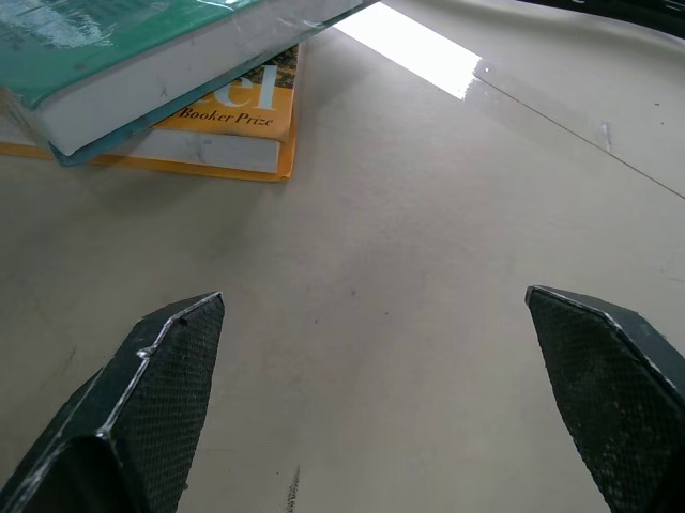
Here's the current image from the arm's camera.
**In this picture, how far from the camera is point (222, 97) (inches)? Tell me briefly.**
The estimated depth of point (222, 97) from the camera is 8.0 inches.

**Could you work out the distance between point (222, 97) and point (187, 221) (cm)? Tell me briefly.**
Measured in 3D, the distance from point (222, 97) to point (187, 221) is 6.9 centimeters.

